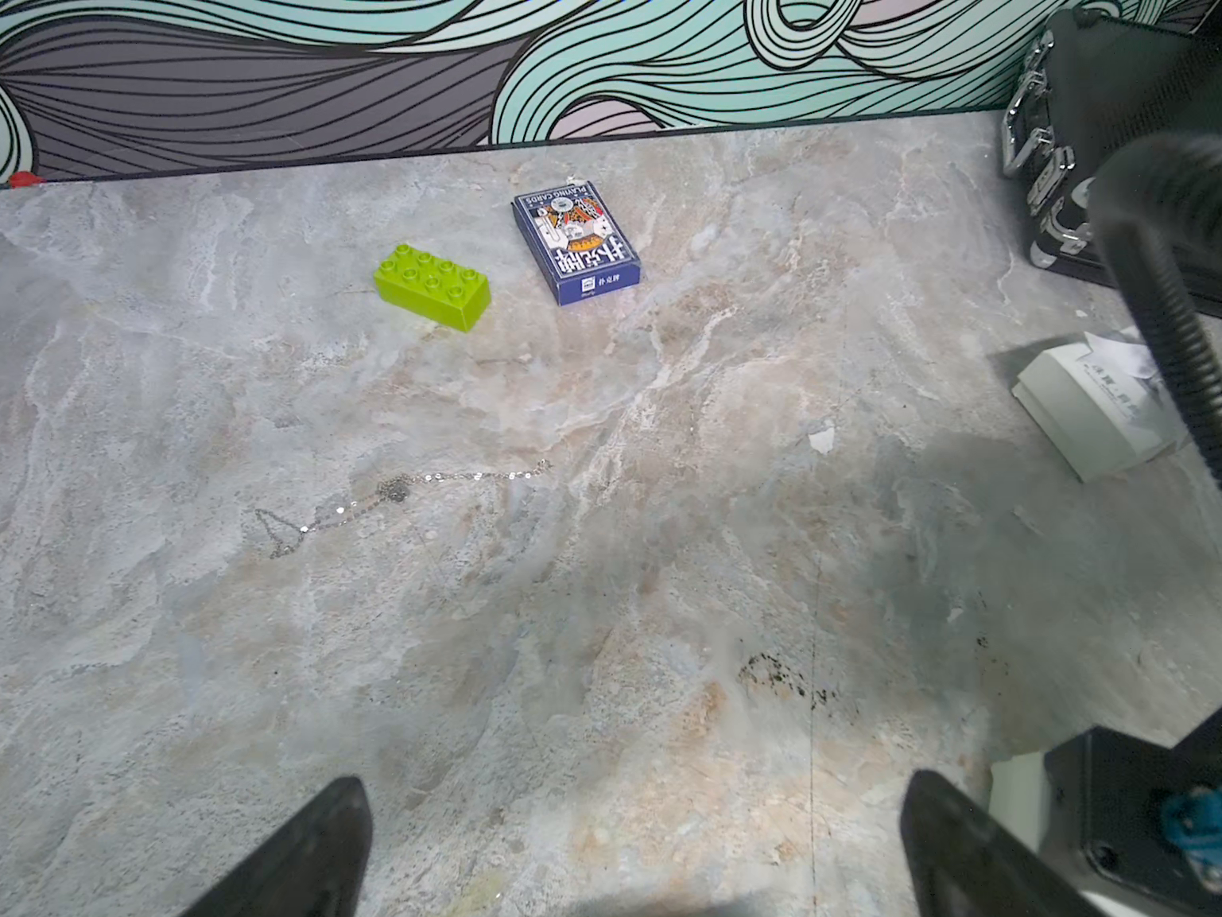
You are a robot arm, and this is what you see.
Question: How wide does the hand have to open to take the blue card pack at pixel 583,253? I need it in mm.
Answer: 62 millimeters.

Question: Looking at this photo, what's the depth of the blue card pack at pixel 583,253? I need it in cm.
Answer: 36.0 centimeters.

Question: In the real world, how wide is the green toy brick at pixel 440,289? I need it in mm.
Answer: 36 millimeters.

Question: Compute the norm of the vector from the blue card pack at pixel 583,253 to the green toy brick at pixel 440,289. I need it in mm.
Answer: 96 millimeters.

